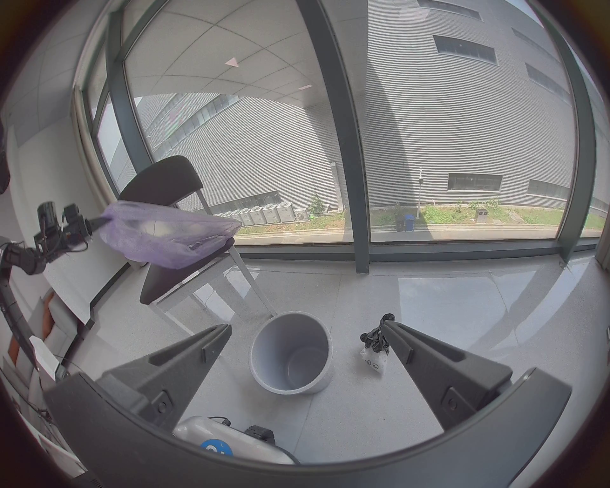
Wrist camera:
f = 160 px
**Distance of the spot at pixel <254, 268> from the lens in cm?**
107.0 centimeters

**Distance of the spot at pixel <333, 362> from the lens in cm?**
51.3 centimeters

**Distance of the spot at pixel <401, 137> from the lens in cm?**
52.0 centimeters

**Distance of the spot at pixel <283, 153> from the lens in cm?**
71.8 centimeters

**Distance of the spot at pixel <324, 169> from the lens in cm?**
71.4 centimeters

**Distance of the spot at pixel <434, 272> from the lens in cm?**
66.4 centimeters

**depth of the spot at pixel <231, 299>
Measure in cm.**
89.3 centimeters

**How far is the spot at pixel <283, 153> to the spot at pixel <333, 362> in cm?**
89.8 centimeters

